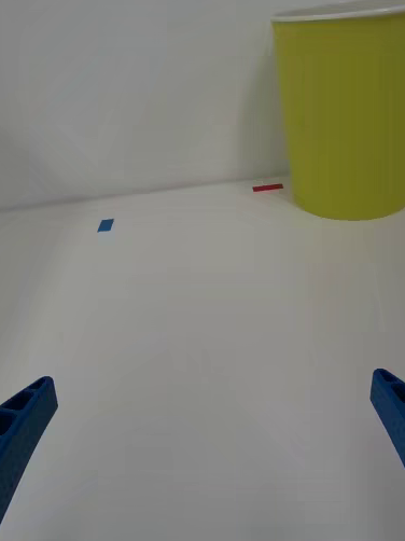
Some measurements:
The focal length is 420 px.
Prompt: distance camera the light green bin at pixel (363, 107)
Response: Maybe 435 mm.

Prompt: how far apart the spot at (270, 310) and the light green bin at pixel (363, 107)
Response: Approximately 237 mm.

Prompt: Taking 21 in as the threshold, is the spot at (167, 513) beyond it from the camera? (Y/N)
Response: N

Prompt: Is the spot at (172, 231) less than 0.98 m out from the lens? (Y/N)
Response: Y

